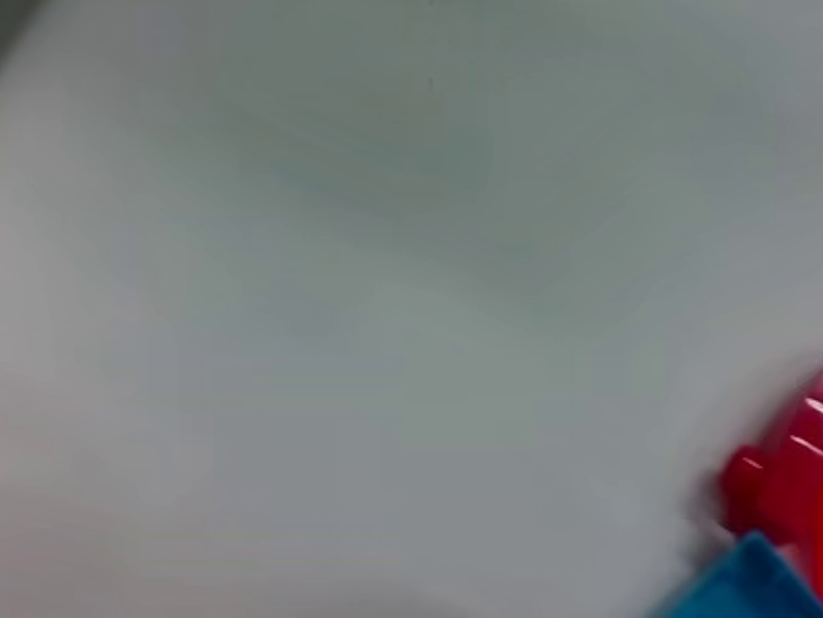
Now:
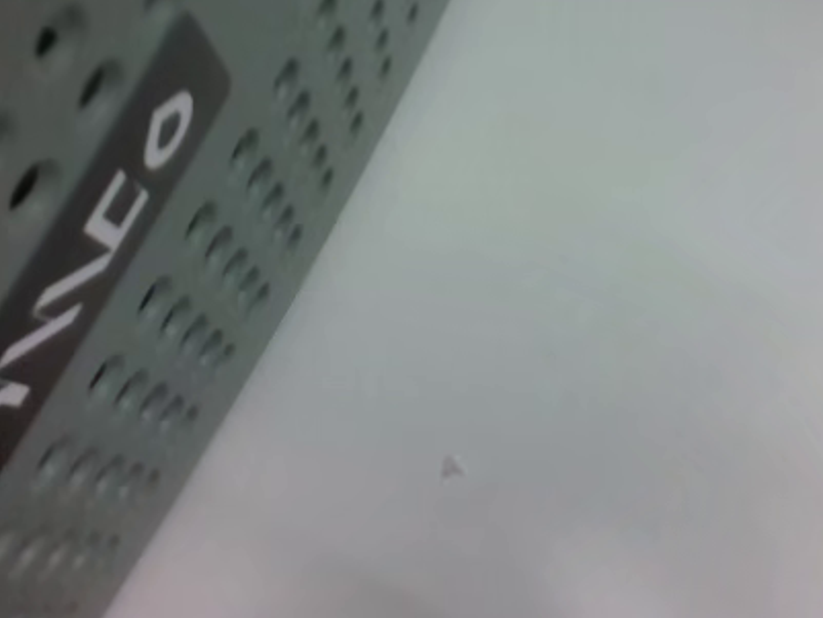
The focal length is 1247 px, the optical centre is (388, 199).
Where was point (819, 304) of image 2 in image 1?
[371, 326]
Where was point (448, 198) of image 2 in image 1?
[6, 217]
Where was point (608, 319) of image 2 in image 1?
[163, 338]
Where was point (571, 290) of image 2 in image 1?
[128, 310]
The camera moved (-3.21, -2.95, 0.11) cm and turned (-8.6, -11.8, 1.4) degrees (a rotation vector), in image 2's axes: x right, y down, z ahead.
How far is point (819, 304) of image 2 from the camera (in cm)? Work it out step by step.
In image 1: (371, 326)
Lens distortion: small
Without the rotation = (371, 326) rotated by (8.6, 11.8, -1.4) degrees = (632, 136)
Parallax in x = 632 - 819 = -187 px
Pixels from centre = 632 - 388 = 244 px
Depth = (focal length * move right - pixels from centre * move ahead) / parallax = (1247 * (-3.21) - 244 * 0.11) / (-187) = (-4002.87 - 26.84) / (-187) = -4029.71 / (-187) = 21.5 cm
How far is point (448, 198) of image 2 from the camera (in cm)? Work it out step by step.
In image 1: (6, 217)
Lens distortion: small
Without the rotation = (6, 217) rotated by (8.6, 11.8, -1.4) degrees = (270, 37)
Parallax in x = 270 - 448 = -178 px
Pixels from centre = 270 - 388 = -118 px
Depth = (focal length * move right - pixels from centre * move ahead) / parallax = (1247 * (-3.21) - (-118) * 0.11) / (-178) = (-4002.87 - (-12.98)) / (-178) = -3989.89 / (-178) = 22.4 cm
